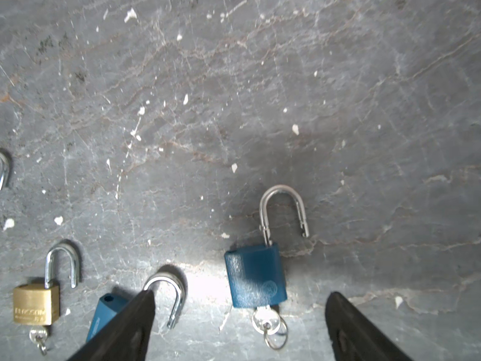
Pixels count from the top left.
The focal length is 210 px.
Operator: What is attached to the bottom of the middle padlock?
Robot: A key on a small ring
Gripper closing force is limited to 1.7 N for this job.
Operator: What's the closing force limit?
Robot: 1.7 N
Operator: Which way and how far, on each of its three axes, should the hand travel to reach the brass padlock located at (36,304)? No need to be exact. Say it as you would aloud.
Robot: left by sixteen centimetres, down by seven centimetres and forward by five centimetres
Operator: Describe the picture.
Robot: Several open padlocks, blue and brass-coloured, lie on a dark grey, white-flecked stone-like surface, with dark gripper fingers at the bottom edge.
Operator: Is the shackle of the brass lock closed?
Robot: No, it's open
